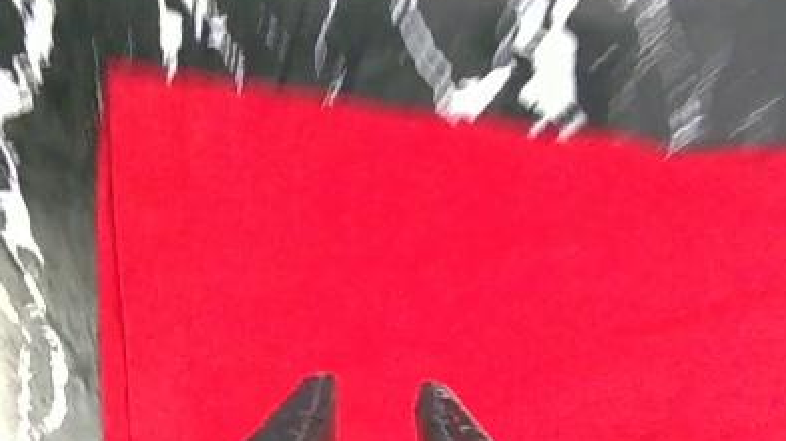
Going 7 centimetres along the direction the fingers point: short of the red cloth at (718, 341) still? yes
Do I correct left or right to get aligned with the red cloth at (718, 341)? Looks like right.
